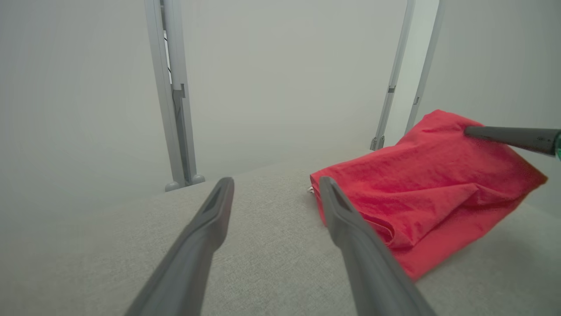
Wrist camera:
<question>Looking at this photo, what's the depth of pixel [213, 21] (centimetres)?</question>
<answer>52.1 centimetres</answer>
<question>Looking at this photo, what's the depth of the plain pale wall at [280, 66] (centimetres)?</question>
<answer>67.1 centimetres</answer>
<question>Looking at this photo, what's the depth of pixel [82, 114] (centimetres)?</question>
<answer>43.0 centimetres</answer>
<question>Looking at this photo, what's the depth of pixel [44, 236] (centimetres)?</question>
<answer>22.7 centimetres</answer>
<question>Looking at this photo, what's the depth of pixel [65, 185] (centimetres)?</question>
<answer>44.9 centimetres</answer>
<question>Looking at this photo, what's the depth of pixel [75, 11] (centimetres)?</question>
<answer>36.9 centimetres</answer>
